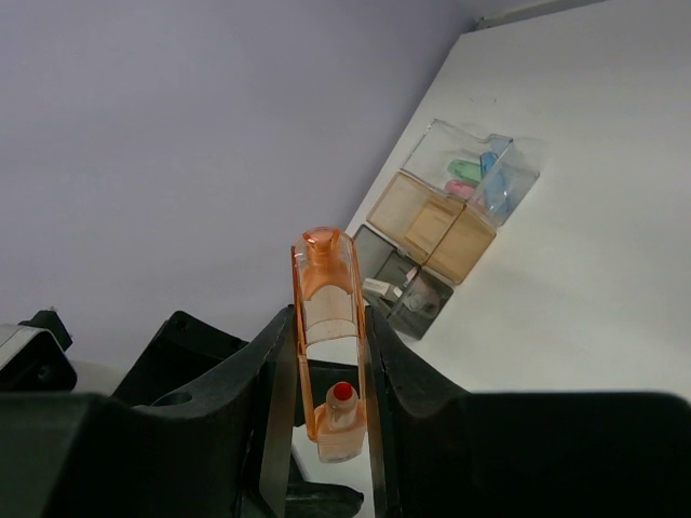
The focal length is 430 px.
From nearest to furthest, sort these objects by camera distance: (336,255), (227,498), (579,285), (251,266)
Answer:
(227,498) → (336,255) → (579,285) → (251,266)

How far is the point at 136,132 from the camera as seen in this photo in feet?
1.967

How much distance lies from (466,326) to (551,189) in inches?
6.68

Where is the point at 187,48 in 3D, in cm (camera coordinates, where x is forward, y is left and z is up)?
(59.3, 22.5, 30.1)

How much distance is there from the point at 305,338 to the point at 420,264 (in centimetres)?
33.5

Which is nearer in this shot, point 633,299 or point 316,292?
point 316,292

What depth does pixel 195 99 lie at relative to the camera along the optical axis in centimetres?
61.8

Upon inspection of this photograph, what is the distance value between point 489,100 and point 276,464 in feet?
2.002

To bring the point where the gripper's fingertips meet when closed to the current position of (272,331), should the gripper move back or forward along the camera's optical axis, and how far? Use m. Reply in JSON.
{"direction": "back", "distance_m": 0.031}

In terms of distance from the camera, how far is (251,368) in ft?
0.302

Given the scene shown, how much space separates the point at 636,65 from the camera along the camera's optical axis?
432 millimetres

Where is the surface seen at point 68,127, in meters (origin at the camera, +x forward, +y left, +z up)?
(0.564, 0.373, 0.180)

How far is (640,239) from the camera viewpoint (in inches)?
13.90

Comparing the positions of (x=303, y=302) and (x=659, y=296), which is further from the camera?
(x=659, y=296)

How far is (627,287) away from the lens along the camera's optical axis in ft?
1.131

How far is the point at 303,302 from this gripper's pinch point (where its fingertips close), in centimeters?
1.6

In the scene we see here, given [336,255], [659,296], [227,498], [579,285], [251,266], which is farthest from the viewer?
[251,266]

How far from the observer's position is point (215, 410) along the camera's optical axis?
0.205 ft

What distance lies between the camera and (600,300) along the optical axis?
0.357 metres

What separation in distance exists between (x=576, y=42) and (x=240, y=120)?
1.529 ft

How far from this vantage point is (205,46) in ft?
1.974

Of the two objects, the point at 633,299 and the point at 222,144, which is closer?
the point at 633,299

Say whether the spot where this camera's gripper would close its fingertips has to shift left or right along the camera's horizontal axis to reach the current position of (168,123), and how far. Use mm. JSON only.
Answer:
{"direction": "left", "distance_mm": 253}

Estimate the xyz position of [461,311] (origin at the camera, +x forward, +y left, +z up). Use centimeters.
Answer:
(47.0, -12.5, -5.4)

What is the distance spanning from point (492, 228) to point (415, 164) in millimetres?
159

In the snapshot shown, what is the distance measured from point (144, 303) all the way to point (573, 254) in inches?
23.98

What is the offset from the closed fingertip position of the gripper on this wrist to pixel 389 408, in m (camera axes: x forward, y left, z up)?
(-0.077, -0.012, -0.006)
